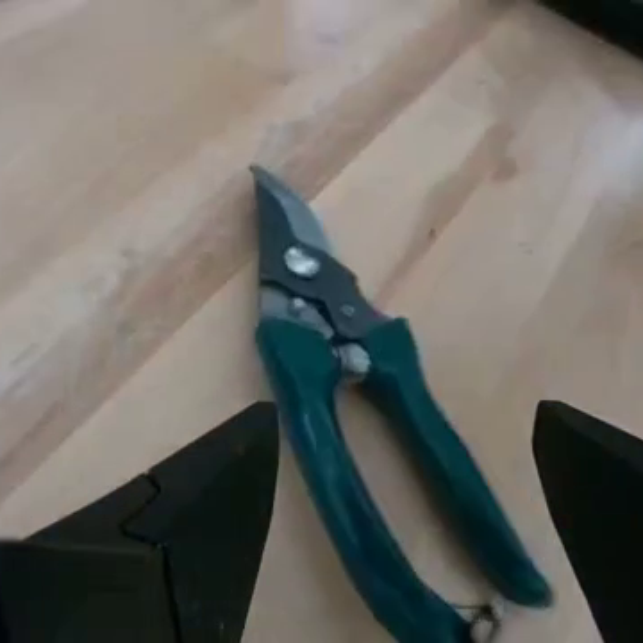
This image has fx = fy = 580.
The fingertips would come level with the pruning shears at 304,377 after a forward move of 1.9 inches.
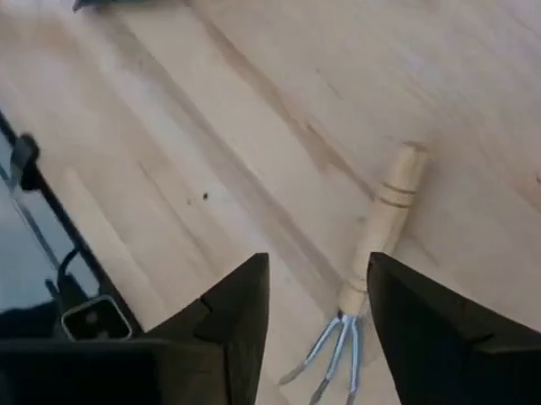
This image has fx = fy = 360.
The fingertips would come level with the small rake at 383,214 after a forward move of 2.9 inches.
